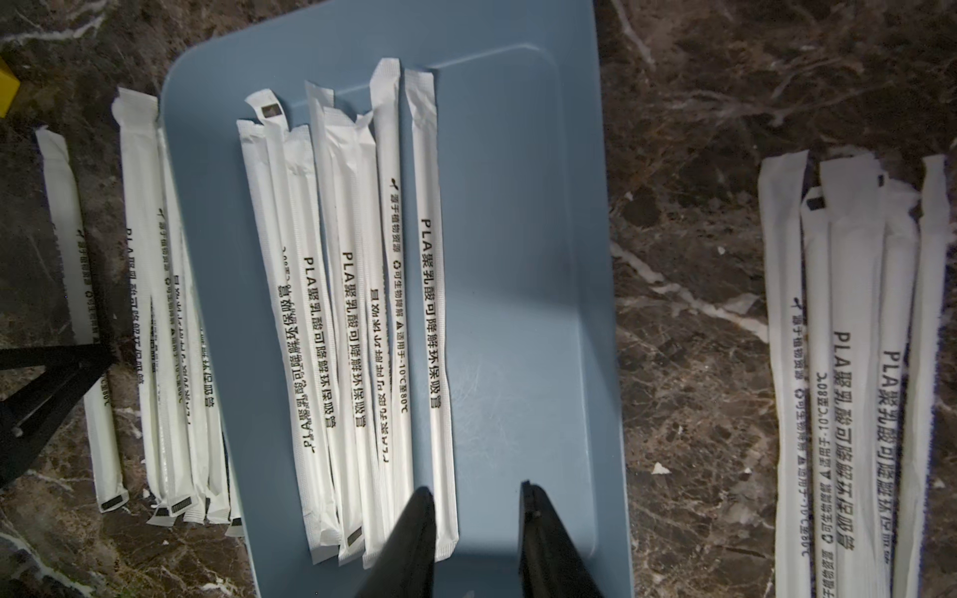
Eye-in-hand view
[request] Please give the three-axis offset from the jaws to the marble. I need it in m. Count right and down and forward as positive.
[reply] 0.109, -0.104, 0.106
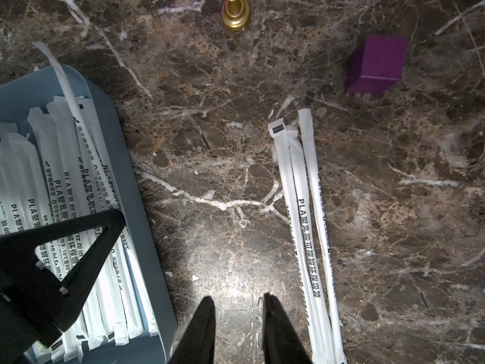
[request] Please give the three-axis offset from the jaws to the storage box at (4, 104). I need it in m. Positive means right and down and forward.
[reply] -0.216, -0.068, 0.136
